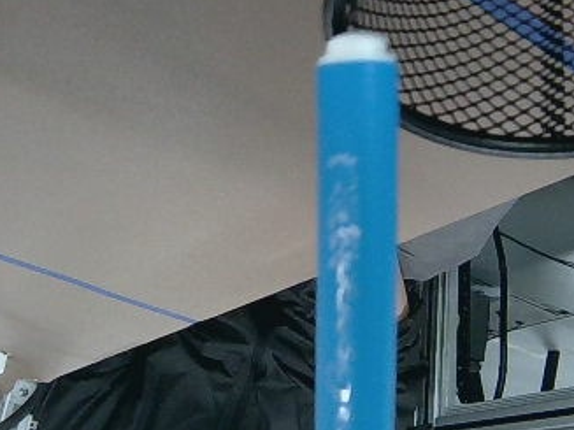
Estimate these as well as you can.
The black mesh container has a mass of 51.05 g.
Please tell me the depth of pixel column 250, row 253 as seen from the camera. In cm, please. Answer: approx. 51.9 cm
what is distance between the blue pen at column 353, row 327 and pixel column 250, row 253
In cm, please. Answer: approx. 39.4 cm
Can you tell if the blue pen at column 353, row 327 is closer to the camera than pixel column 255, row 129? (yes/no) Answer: yes
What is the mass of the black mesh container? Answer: The black mesh container has a mass of 51.05 g.
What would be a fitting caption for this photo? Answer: A blue marker-like stick with a white tip held up close above a tan work surface.
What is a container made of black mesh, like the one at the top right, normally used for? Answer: It is normally used for holding small items such as pens or other desk supplies.
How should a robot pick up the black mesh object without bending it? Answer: It should grip the rim gently, since too much force could bend the thin mesh.
